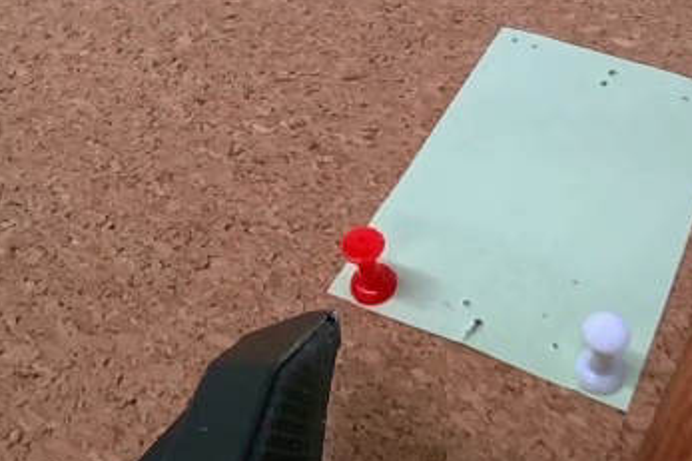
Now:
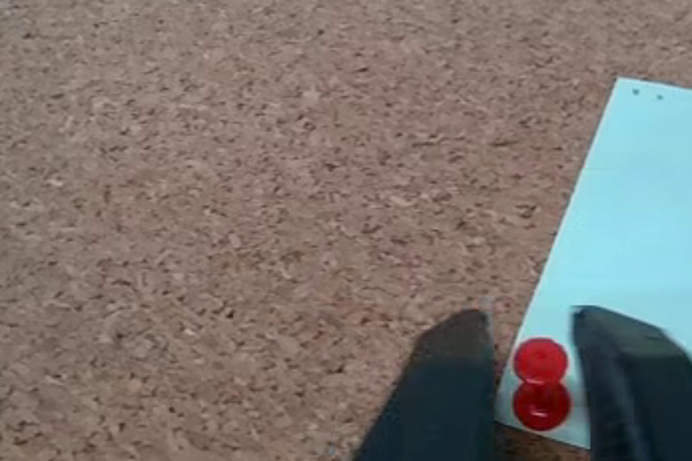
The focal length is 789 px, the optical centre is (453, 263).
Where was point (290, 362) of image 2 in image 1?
[164, 262]
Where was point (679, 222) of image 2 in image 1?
[498, 139]
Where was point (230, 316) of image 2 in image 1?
[111, 227]
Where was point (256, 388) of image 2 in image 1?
[134, 284]
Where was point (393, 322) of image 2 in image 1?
[253, 226]
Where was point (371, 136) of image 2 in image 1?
[238, 74]
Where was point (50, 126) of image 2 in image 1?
out of view
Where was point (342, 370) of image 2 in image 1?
[208, 266]
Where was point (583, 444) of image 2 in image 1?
[404, 319]
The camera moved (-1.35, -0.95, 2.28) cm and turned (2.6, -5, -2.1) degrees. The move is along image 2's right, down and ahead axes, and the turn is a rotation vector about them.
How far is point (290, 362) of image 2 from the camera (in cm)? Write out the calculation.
In image 1: (164, 262)
Lens distortion: small
With the camera's turn undone = (164, 262) rotated by (-2.6, 5, 2.1) degrees = (239, 288)
Shift in y = 288 - 362 = -74 px
Pixels from centre = 288 - 263 = 25 px
Depth = (focal length · move down - pixels from centre · move ahead) / shift = (789 · (-0.95) - 25 · 2.28) / (-74) = (-749.55 - 57) / (-74) = -806.55 / (-74) = 10.9 cm
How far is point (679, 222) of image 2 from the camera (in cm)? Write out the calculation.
In image 1: (498, 139)
Lens distortion: small
With the camera's turn undone = (498, 139) rotated by (-2.6, 5, 2.1) degrees = (571, 178)
Shift in x = 571 - 679 = -108 px
Pixels from centre = 571 - 453 = 118 px
Depth = (focal length · move right - pixels from centre · move ahead) / shift = (789 · (-1.35) - 118 · 2.28) / (-108) = (-1065.15 - 269.04) / (-108) = -1334.19 / (-108) = 12.4 cm
